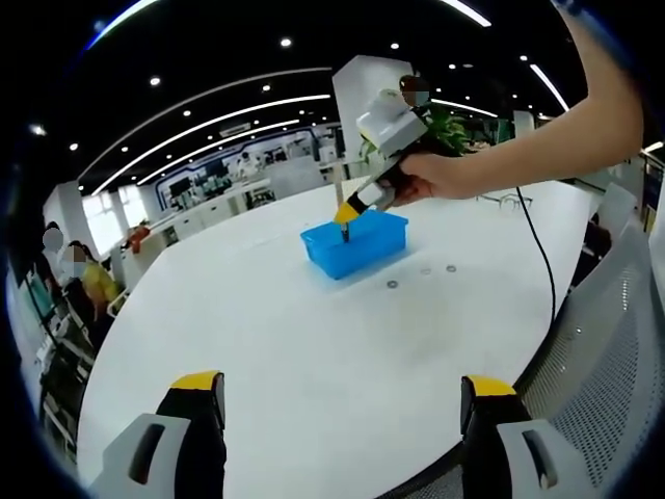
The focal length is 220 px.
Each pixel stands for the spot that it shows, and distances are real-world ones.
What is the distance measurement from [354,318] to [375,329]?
0.033 meters

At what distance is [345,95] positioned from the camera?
280.5 cm

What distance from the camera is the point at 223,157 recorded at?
4209 mm

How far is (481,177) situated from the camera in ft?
0.651

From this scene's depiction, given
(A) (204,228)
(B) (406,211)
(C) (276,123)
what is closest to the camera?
(B) (406,211)

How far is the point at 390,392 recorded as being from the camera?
17.4 cm

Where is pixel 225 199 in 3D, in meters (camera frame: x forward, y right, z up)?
(2.267, -1.438, 0.847)

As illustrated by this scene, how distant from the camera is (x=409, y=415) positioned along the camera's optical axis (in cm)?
15.1

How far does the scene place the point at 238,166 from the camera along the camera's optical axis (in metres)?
4.404

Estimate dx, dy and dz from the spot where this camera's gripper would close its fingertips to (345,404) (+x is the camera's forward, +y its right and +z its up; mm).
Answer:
(56, -3, -64)

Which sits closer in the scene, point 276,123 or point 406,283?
point 406,283

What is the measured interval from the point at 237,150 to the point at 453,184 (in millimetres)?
5600

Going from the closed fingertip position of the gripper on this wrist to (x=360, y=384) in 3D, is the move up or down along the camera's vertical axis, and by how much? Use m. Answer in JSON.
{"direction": "down", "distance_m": 0.051}

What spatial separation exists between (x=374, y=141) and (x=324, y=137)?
17.114 feet

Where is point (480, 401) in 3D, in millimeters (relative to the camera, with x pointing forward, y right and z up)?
(69, 59, -57)

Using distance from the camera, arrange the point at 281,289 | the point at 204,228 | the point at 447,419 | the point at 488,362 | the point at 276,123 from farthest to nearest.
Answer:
the point at 276,123 > the point at 204,228 > the point at 281,289 > the point at 488,362 > the point at 447,419

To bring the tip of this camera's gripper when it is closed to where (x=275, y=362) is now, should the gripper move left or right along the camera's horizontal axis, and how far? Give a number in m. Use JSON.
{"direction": "left", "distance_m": 0.083}

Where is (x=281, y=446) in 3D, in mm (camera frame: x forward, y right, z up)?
(139, -56, -155)

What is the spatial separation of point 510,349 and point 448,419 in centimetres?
10.4

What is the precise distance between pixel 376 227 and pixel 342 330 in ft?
0.901

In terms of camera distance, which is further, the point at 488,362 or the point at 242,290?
the point at 242,290

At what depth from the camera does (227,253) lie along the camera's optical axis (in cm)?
55.9

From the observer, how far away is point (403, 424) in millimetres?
144

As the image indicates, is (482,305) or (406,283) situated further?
(406,283)

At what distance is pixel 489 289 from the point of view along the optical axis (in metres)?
0.257

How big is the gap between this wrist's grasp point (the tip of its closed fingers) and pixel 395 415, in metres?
0.086

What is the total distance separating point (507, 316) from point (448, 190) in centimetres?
17.2
